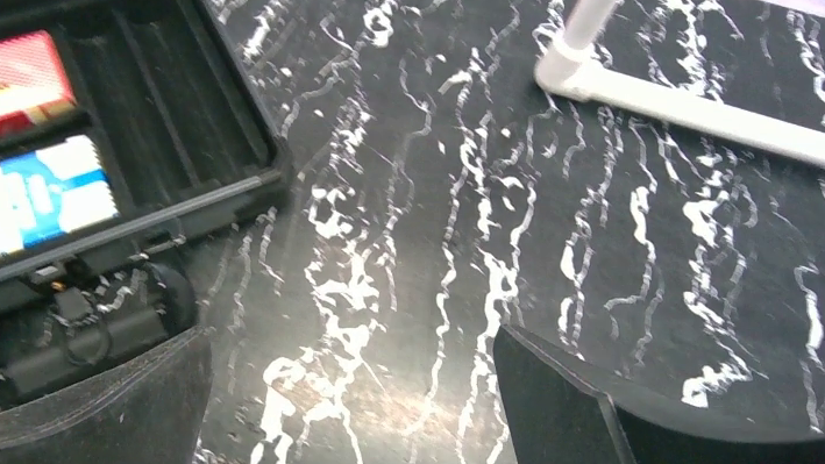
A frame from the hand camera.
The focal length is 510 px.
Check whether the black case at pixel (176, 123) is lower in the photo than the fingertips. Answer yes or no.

no

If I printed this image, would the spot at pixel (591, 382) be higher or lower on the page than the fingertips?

lower

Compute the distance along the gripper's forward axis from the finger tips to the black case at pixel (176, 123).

24.1 cm

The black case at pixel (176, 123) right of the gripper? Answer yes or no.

no

